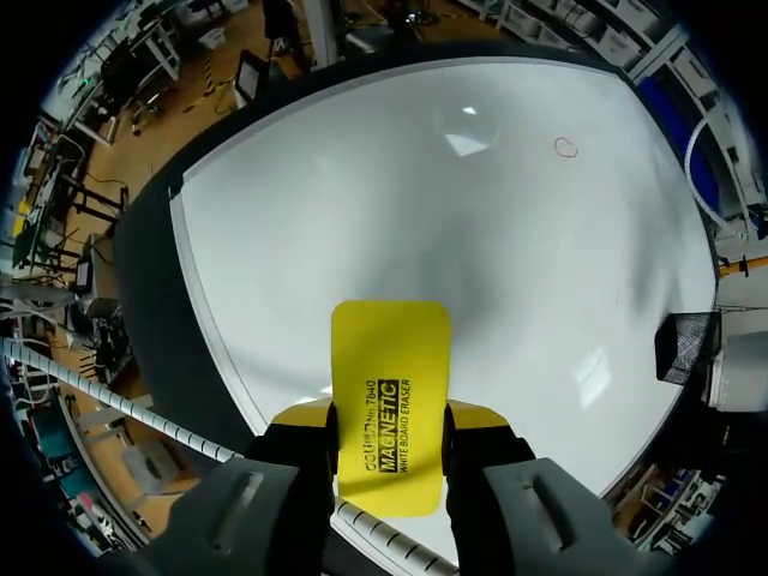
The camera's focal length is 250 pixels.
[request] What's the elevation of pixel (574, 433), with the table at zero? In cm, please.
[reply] It's 0.0cm up.
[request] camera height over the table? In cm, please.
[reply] The camera is at 17.1cm.
